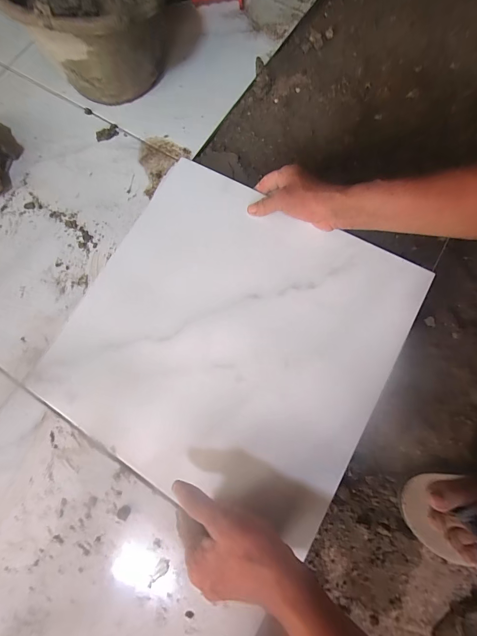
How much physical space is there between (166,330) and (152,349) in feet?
0.10

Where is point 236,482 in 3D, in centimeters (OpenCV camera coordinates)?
(-0.4, 18.2, 37.4)

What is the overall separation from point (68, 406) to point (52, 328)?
0.359 feet

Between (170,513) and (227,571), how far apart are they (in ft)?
0.38

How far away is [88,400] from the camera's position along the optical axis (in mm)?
402

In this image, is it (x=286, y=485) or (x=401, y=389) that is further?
(x=401, y=389)

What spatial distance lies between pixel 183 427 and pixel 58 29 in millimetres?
513

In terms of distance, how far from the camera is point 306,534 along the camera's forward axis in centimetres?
36.7

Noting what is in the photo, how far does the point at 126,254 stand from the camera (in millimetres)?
437

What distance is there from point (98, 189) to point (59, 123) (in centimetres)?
15.2

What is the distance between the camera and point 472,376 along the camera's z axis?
1.508 feet

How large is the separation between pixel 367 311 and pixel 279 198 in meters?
0.18

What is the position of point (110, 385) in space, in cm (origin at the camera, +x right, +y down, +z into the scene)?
(-16.8, 8.4, 40.2)

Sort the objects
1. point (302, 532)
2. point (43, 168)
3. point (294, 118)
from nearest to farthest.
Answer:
1. point (302, 532)
2. point (43, 168)
3. point (294, 118)

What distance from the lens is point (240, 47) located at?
48.9 centimetres

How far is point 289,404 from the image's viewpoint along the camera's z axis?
0.39 metres

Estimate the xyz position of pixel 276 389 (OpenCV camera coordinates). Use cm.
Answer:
(4.4, 8.3, 39.0)

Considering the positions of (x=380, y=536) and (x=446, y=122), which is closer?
(x=380, y=536)

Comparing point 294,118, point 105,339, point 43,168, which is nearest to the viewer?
point 105,339

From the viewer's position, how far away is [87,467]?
0.40 meters

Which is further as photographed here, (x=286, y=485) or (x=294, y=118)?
(x=294, y=118)

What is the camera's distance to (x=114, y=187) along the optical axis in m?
0.46

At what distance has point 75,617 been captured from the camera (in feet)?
1.22
